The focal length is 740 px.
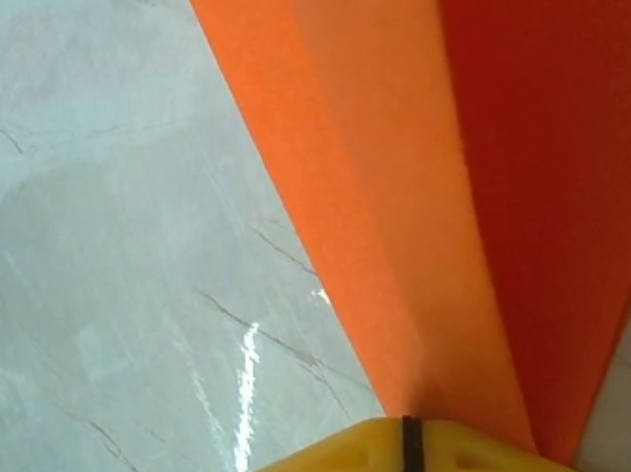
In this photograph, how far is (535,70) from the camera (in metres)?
0.060

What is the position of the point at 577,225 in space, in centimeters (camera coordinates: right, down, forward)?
(2.3, -0.1, 6.4)

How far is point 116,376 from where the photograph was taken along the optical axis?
166 mm

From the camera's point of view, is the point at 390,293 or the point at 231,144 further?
the point at 231,144

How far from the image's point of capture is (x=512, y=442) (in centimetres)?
8.0

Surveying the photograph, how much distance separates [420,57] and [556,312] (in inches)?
1.08

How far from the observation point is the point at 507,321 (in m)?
0.073

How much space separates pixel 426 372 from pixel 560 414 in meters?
0.016

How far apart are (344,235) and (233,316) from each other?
0.132 ft

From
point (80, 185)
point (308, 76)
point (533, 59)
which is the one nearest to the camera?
point (533, 59)

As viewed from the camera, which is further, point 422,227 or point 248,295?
point 248,295

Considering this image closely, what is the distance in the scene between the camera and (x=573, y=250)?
0.065 meters

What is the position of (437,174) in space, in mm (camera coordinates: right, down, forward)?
(12, -6, 71)

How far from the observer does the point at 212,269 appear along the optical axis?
12.2cm

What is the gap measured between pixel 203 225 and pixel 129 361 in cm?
5.1

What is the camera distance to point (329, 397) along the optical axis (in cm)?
10.8

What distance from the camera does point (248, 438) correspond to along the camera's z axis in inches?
5.13

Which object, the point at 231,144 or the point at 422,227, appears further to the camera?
the point at 231,144

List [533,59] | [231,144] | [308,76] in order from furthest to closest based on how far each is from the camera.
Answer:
[231,144]
[308,76]
[533,59]

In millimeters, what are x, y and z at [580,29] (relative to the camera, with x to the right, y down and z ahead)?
(21, -17, 57)

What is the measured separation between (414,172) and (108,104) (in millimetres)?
75

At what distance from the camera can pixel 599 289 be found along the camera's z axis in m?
0.066

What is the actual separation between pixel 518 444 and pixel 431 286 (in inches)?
0.77
